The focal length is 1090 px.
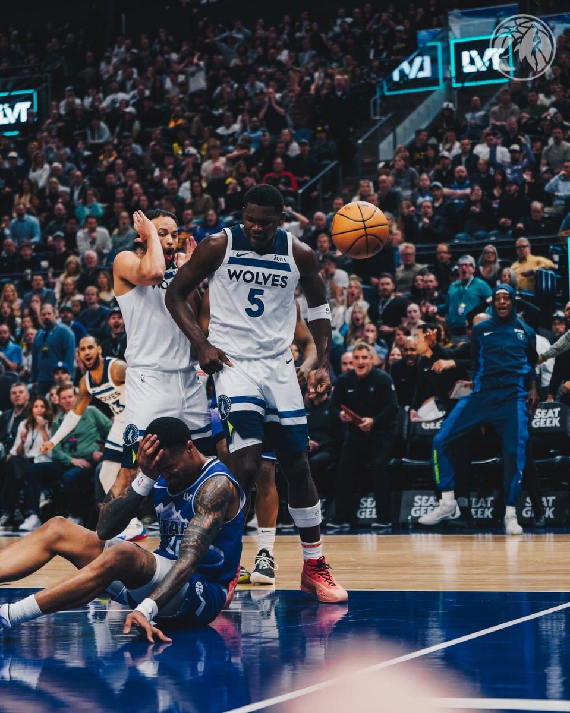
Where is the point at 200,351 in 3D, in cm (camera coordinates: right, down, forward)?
(-46, -3, 589)

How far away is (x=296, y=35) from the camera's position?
71.4 ft

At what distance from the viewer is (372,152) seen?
1823cm

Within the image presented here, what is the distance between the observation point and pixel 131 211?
18859 mm

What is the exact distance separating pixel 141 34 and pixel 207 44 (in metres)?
2.83

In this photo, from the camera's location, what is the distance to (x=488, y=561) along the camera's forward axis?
743cm

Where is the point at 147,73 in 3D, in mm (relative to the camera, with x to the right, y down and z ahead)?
(-2860, -5874, 22562)

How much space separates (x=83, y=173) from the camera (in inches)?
827

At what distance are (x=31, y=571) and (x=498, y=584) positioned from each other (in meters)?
2.67

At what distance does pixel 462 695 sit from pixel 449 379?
773cm

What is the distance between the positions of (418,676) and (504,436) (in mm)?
6578

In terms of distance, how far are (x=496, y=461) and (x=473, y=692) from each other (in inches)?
289

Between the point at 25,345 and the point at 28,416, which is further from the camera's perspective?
the point at 25,345

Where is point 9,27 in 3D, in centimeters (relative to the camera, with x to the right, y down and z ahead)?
(-692, -825, 2728)

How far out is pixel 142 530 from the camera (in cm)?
941

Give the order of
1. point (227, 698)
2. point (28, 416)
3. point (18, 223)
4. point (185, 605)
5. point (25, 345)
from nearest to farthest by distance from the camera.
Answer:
point (227, 698), point (185, 605), point (28, 416), point (25, 345), point (18, 223)

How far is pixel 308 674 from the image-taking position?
3.80 m

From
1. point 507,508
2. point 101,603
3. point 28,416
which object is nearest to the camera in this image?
point 101,603

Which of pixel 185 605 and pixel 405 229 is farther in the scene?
pixel 405 229

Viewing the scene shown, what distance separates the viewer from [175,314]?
603 cm

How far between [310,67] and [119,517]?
53.9 feet

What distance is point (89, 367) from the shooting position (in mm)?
10180

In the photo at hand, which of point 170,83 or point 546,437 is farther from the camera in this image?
point 170,83
